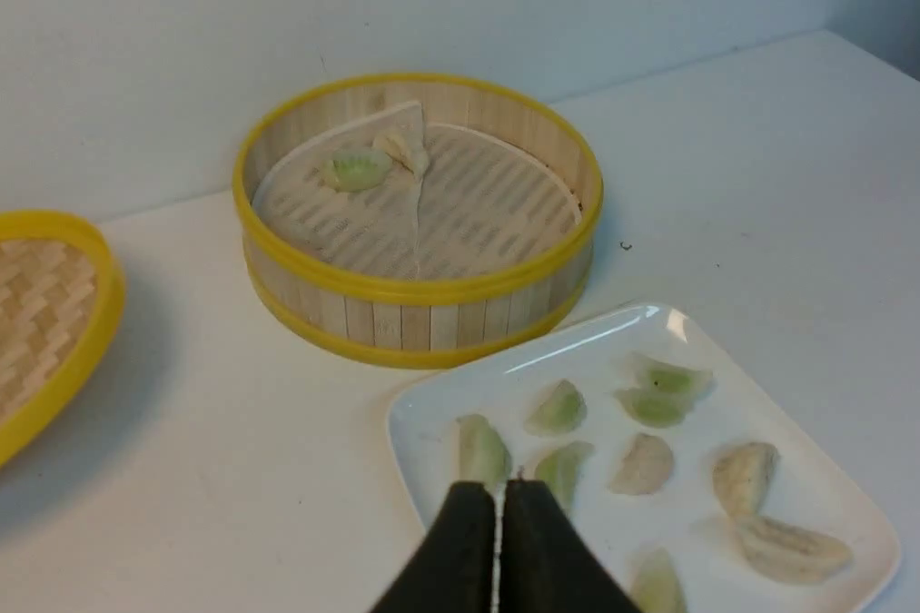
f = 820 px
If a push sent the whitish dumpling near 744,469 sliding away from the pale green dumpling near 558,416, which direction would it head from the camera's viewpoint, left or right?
right
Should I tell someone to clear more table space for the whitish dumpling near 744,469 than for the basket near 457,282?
no
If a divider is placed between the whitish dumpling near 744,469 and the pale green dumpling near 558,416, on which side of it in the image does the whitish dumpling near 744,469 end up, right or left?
right
